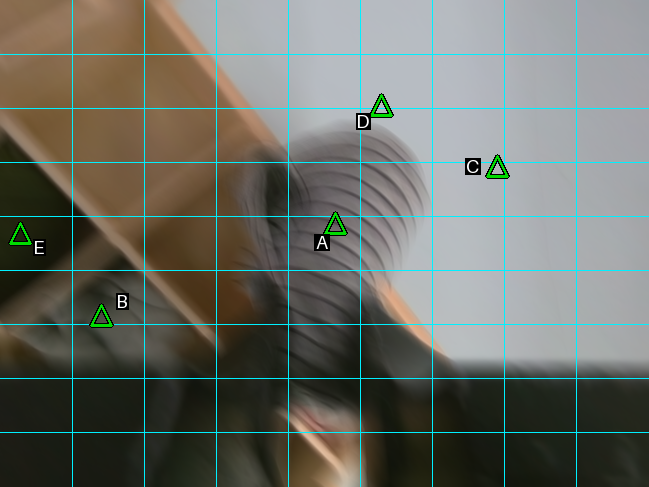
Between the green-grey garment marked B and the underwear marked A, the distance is 11.3cm.
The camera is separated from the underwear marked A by 12.9cm.
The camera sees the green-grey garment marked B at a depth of 16.9cm.
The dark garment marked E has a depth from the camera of 17.7cm.
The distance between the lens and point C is 29.5cm.
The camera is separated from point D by 25.7cm.
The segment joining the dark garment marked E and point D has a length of 21.0cm.
